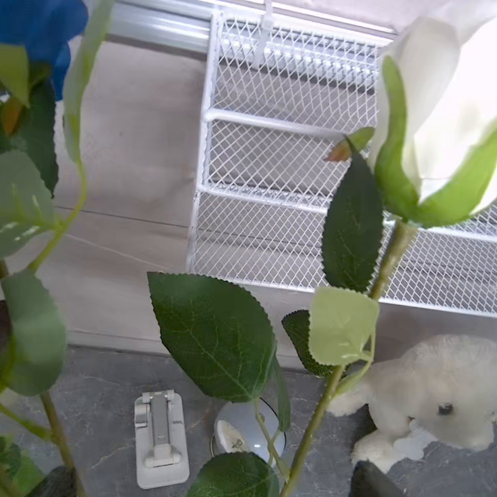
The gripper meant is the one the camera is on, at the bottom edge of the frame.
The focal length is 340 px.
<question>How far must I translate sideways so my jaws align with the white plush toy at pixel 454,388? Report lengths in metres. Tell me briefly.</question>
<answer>From here, 0.245 metres right.</answer>
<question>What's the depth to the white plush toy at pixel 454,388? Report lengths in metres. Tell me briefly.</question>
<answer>Around 0.349 metres.</answer>
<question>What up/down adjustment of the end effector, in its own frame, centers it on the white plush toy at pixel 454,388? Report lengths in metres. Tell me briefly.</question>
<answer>You'd move 0.150 metres down.</answer>
